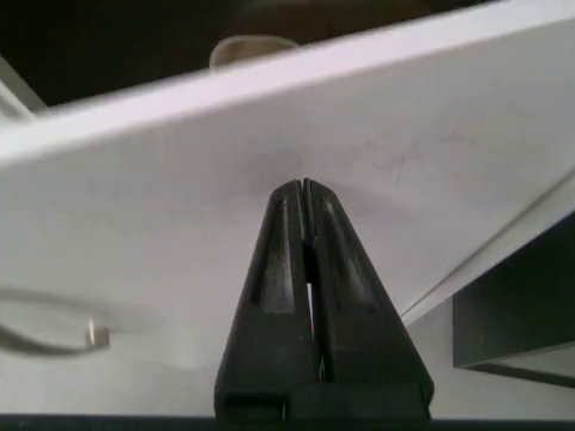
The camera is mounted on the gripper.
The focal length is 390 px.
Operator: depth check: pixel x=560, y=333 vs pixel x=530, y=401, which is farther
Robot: Pixel x=530, y=401
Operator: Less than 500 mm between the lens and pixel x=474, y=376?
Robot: Nope
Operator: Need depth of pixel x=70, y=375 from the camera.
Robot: Roughly 962 mm
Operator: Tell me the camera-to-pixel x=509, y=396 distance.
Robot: Roughly 864 mm
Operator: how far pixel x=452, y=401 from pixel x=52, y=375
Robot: Roughly 964 mm
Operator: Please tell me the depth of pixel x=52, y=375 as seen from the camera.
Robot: Roughly 965 mm
